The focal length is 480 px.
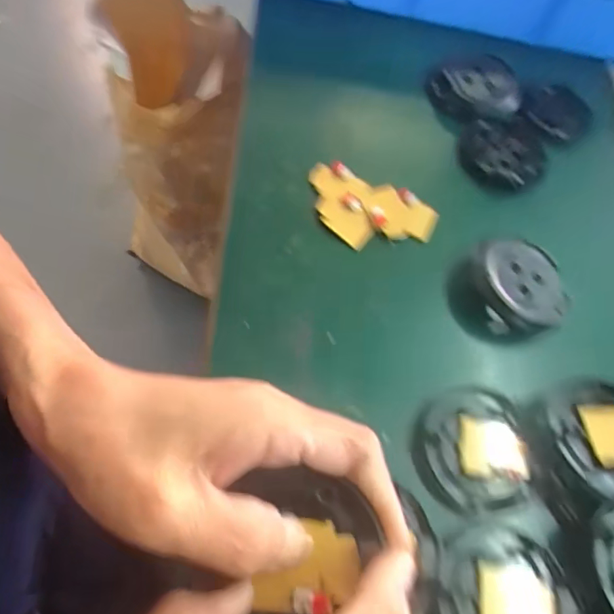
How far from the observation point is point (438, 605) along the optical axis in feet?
0.77

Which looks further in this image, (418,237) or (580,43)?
(580,43)

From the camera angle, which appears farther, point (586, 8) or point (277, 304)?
point (586, 8)

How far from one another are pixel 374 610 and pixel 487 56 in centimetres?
46.8

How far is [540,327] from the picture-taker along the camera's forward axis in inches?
12.14

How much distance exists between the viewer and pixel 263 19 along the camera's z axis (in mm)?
483

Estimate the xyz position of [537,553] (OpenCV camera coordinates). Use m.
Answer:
(0.120, 0.128, 0.251)

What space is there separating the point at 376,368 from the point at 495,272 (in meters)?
0.10

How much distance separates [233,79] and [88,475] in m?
0.49

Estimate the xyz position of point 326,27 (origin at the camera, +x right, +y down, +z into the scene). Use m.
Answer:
(0.019, -0.277, 0.476)

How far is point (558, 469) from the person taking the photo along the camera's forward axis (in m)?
0.28

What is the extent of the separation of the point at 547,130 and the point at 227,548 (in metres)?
0.42

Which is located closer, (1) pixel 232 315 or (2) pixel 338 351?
(1) pixel 232 315

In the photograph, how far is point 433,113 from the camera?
0.41 metres

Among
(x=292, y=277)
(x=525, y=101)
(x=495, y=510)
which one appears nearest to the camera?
(x=495, y=510)

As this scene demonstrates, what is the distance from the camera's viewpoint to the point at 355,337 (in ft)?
1.04

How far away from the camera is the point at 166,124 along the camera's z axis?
0.47 meters

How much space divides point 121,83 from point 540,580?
517 mm

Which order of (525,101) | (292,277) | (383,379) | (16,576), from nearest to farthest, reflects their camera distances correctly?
1. (16,576)
2. (292,277)
3. (383,379)
4. (525,101)

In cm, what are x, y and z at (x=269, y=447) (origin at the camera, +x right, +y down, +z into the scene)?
(-1.3, 4.7, 16.1)

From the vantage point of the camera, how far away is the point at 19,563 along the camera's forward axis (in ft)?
0.67

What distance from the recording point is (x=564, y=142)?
42.4 cm
